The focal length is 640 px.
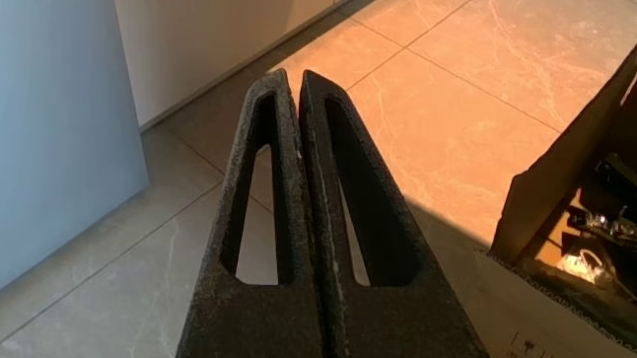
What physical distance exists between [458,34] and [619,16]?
1.442 feet

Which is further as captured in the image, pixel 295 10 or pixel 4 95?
pixel 295 10

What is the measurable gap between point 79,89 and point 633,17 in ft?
4.708

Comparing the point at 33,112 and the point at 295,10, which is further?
the point at 295,10

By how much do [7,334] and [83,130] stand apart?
1.223 feet

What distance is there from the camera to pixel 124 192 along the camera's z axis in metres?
1.170

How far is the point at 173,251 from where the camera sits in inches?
45.99

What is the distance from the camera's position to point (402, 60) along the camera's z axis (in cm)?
153.9

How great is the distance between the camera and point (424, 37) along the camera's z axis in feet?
5.234

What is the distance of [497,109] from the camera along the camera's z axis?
4.796 feet

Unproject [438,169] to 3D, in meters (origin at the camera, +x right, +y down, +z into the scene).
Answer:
(0.237, -0.026, 1.345)

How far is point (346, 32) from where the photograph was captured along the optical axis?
1593 millimetres

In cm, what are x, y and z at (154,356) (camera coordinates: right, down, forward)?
(-27.3, 28.7, 104.6)

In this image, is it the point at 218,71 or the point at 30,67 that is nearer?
the point at 30,67

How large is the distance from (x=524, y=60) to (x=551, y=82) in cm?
8.5

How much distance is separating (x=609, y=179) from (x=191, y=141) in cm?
78.5

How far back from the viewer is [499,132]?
4.659ft

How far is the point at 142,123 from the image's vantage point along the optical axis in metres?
1.220

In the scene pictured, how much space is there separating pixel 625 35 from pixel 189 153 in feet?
3.722

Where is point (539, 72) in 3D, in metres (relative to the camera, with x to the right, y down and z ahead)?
(0.512, -0.257, 1.545)

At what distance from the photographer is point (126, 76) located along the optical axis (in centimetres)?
99.8
